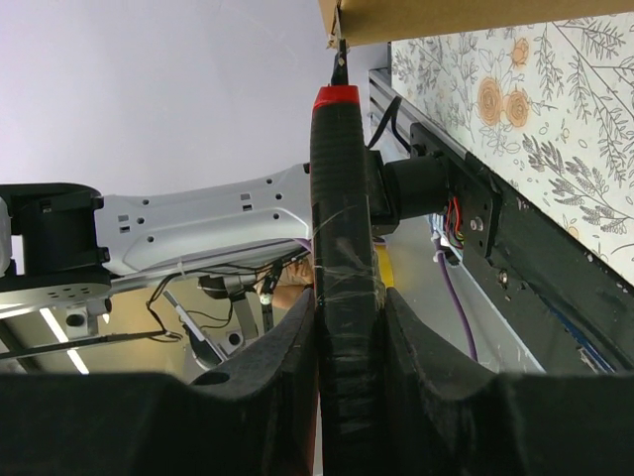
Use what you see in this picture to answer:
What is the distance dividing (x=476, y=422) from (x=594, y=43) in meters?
0.265

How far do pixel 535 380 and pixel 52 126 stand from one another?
2.496 feet

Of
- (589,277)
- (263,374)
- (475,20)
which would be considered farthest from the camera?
(589,277)

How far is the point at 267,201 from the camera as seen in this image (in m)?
0.398

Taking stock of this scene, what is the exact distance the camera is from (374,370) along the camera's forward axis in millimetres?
106

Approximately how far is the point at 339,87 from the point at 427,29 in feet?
0.155

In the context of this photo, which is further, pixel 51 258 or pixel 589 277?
pixel 51 258

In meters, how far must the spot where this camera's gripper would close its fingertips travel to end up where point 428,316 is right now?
0.510

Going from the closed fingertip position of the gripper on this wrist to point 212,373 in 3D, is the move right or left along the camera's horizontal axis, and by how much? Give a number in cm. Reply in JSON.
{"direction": "left", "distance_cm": 3.1}

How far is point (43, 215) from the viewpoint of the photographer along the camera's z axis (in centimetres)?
36.7

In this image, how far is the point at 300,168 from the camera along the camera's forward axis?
40.9cm

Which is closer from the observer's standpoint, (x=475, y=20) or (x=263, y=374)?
(x=263, y=374)

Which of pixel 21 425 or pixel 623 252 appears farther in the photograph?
pixel 623 252

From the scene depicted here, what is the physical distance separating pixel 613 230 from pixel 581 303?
65 millimetres

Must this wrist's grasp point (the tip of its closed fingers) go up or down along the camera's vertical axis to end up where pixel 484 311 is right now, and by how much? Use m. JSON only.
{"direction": "down", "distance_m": 0.056}

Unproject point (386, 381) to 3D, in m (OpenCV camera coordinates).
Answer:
(0.017, 0.035, 0.105)

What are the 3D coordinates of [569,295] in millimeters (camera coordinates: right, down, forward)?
(181, 41, 291)

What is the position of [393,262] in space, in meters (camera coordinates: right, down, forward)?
(0.140, 0.044, 0.768)

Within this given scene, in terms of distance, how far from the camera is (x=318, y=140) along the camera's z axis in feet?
0.404

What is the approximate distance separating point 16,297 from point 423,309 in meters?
0.499

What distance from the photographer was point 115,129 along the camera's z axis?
0.672 m

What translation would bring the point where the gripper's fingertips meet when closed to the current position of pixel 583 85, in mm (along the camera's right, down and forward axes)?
(146, -111, 92)

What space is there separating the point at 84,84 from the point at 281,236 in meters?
0.420

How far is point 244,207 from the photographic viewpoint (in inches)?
15.56

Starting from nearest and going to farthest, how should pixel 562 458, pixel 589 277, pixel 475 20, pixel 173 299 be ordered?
pixel 562 458, pixel 475 20, pixel 589 277, pixel 173 299

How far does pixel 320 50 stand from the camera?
652 millimetres

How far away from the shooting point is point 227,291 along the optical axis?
2.787ft
